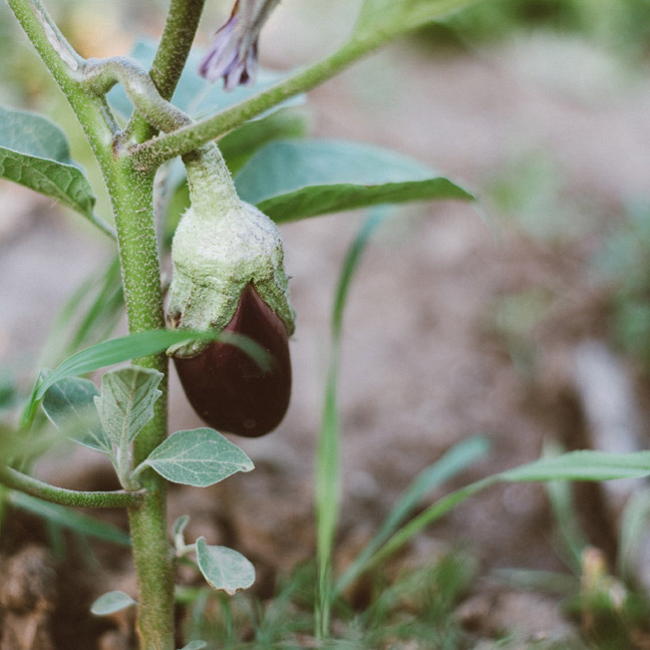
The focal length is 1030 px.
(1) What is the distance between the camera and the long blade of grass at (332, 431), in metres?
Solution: That's 0.426 m.
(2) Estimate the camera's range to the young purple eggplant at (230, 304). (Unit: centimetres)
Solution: It's roughly 30.4 cm from the lens.
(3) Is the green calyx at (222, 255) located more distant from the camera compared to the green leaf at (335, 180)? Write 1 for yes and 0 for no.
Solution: 0
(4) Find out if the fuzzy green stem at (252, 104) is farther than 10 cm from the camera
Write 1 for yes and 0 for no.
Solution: 1
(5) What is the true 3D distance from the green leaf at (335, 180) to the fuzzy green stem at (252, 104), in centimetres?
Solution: That's roughly 13.3 cm.
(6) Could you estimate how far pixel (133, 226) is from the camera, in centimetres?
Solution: 30.3 cm.
